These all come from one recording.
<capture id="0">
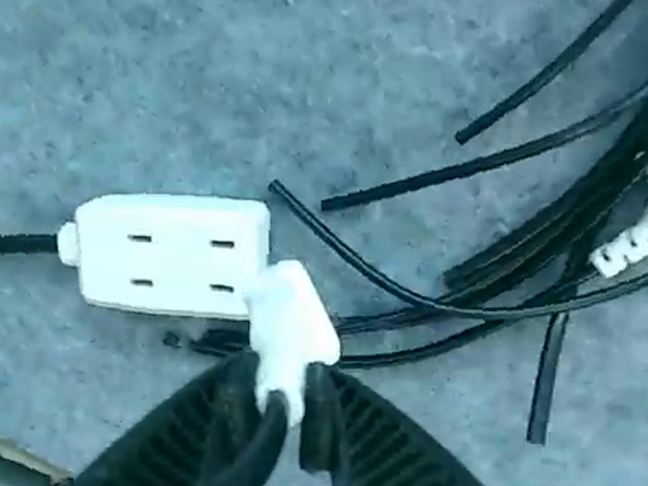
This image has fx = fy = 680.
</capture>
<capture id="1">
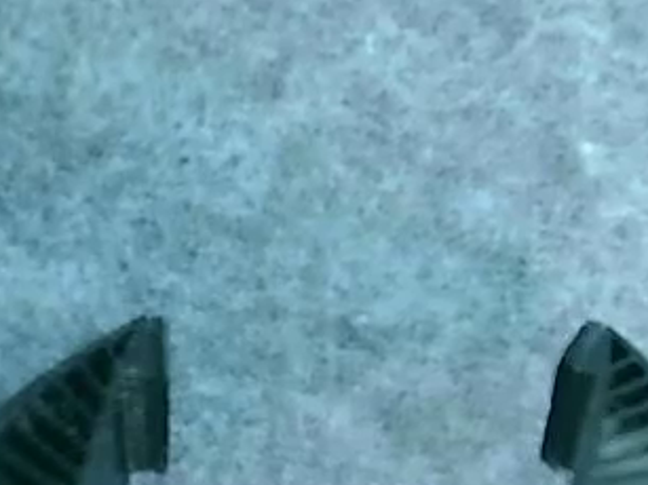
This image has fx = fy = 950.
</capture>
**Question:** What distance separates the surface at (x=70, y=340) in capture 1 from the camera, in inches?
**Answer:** 4.7 in

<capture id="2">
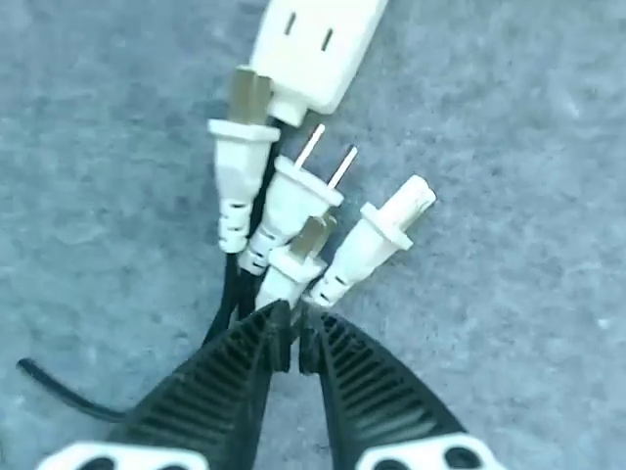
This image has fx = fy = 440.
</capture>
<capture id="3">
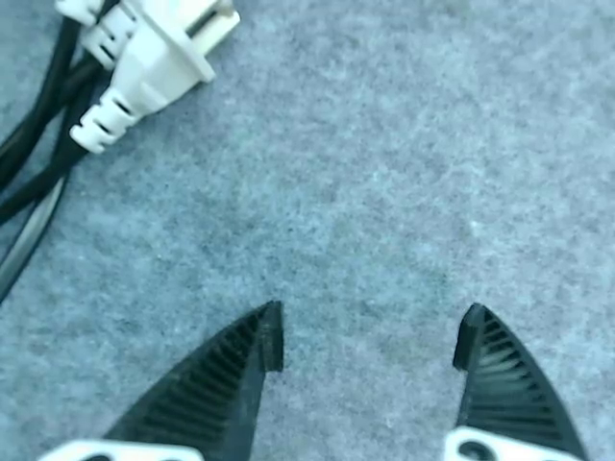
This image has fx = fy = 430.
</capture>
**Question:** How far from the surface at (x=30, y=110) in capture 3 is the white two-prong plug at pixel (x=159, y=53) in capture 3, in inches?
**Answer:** 1.7 in

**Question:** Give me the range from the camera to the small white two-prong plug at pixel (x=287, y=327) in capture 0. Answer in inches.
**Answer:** 5.4 in

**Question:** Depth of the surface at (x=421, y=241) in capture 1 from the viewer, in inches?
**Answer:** 4.9 in

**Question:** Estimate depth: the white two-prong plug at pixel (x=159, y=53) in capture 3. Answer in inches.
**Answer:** 4.0 in

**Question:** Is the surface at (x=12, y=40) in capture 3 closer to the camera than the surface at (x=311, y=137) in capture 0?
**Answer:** yes

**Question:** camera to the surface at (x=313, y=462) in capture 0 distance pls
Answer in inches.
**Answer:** 4.4 in

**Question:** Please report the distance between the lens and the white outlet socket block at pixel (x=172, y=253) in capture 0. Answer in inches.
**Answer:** 7.0 in

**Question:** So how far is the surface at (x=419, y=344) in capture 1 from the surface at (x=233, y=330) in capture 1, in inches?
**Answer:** 1.0 in

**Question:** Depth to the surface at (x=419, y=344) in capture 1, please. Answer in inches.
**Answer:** 5.0 in

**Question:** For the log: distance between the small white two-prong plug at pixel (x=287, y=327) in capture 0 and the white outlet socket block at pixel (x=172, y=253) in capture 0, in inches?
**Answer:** 2.1 in

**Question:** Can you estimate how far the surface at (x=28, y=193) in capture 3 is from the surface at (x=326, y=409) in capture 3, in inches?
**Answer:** 3.9 in

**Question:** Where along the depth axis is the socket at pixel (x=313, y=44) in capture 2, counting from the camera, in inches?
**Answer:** 5.0 in

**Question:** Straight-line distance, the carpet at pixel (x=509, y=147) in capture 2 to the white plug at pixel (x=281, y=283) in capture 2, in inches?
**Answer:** 3.3 in

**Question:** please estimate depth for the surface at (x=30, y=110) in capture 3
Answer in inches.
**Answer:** 4.6 in

